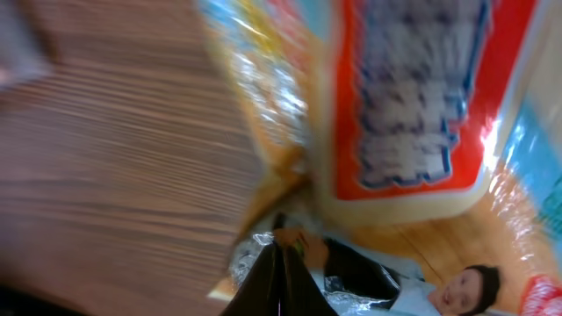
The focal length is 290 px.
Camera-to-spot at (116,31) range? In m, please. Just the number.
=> 0.115
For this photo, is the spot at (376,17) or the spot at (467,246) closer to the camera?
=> spot at (376,17)
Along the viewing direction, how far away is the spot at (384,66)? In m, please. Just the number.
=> 0.091
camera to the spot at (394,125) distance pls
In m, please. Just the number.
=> 0.099
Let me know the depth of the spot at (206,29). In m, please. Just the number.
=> 0.104
